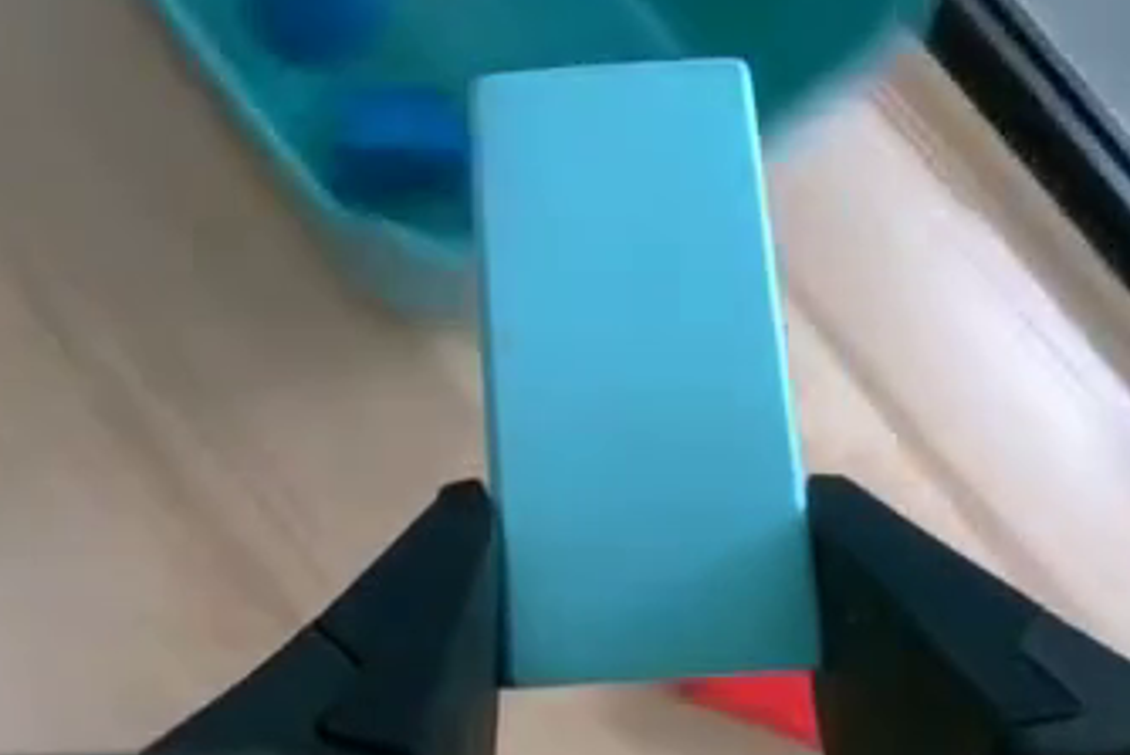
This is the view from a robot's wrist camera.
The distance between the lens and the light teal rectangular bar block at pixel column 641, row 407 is 99 millimeters.
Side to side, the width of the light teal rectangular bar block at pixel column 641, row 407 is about 27 millimeters.
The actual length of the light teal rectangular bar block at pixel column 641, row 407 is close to 58 millimeters.
